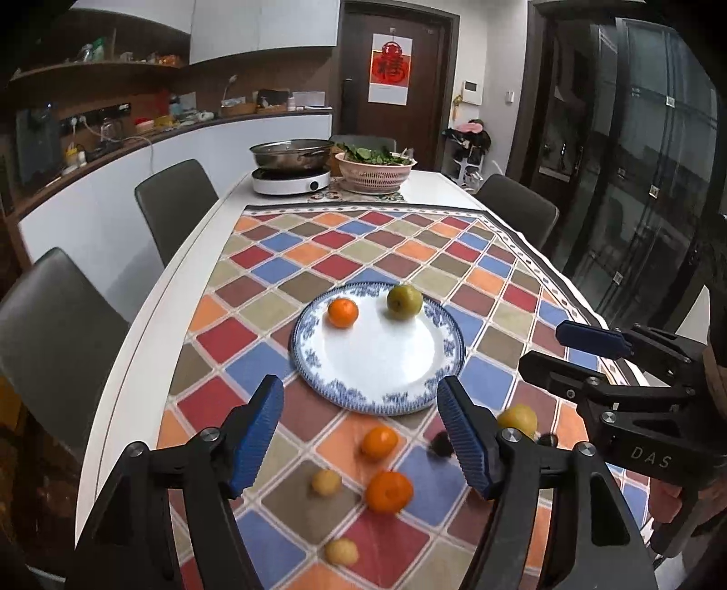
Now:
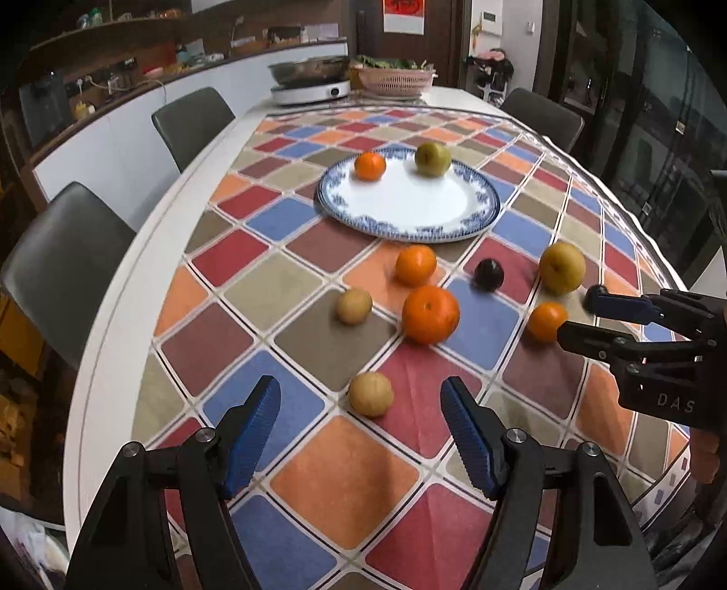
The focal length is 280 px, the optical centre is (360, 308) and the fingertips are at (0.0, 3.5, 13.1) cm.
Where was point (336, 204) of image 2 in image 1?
[309, 363]
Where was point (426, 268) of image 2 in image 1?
[389, 445]
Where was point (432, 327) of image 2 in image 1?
[389, 508]
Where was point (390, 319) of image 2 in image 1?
[356, 489]
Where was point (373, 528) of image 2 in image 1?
out of view
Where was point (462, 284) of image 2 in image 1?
[421, 452]
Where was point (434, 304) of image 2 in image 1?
[392, 492]
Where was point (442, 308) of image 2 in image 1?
[398, 495]
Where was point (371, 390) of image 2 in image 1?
[341, 553]
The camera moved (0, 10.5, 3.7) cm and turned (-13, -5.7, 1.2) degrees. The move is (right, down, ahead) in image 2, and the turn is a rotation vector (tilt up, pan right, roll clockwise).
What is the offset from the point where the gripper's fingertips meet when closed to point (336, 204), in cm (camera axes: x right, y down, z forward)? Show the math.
Same point in image 1: (309, 363)
Lens distortion: too large to triangulate
Depth by eye ≈ 28.6 cm
Right of the camera ≈ -2.6 cm
Down from the camera ≈ -11.3 cm
Offset = (right, down, depth) - fingertips = (-2.6, -11.3, 28.6) - (0.0, 3.5, 13.1) = (-2.6, -14.8, 15.5) cm
Would closing now pinch that exact spot? no
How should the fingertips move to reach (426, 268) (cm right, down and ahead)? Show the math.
Same point in image 1: (389, 445)
Lens distortion: too large to triangulate
Depth by eye ≈ 21.5 cm
Right of the camera ≈ 5.2 cm
Down from the camera ≈ -3.2 cm
Offset = (right, down, depth) - fingertips = (5.2, -3.2, 21.5) - (0.0, 3.5, 13.1) = (5.2, -6.7, 8.4) cm
Would closing now pinch that exact spot? no
